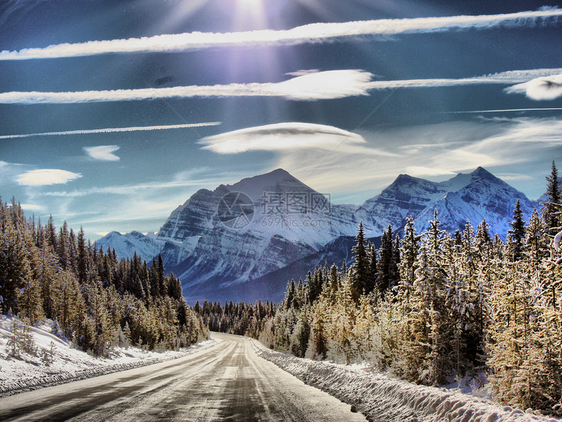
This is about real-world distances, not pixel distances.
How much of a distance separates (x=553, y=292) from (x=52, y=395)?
50.0 feet

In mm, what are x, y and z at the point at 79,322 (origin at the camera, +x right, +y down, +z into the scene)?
(-17777, 9848, 40687)

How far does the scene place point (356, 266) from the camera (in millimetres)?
61429

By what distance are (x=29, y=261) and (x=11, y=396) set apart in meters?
44.7

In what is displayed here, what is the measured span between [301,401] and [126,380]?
1087cm

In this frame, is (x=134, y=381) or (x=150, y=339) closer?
(x=134, y=381)

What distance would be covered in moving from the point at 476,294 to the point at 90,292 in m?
71.7

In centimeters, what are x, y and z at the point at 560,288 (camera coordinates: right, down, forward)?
(627, 173, 1050)

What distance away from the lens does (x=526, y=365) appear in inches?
482

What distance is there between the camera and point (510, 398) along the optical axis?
42.5 ft

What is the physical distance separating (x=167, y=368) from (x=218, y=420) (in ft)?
76.2

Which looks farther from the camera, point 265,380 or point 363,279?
point 363,279

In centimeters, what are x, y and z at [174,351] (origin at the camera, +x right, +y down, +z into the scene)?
(-1770, 2341, 7719)

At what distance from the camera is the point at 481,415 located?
908cm

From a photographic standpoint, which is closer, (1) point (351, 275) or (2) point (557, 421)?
(2) point (557, 421)

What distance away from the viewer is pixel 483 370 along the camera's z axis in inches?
752

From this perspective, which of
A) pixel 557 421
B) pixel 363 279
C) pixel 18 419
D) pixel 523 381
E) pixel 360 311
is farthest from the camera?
pixel 363 279

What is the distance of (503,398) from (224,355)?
50.4 m

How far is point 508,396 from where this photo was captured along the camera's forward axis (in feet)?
42.7

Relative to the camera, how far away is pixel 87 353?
37.7 metres

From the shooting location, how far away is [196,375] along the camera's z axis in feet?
84.7

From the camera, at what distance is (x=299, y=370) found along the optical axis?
96.2 ft

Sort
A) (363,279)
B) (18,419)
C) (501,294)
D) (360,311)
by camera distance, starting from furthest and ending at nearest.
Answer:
(363,279)
(360,311)
(501,294)
(18,419)
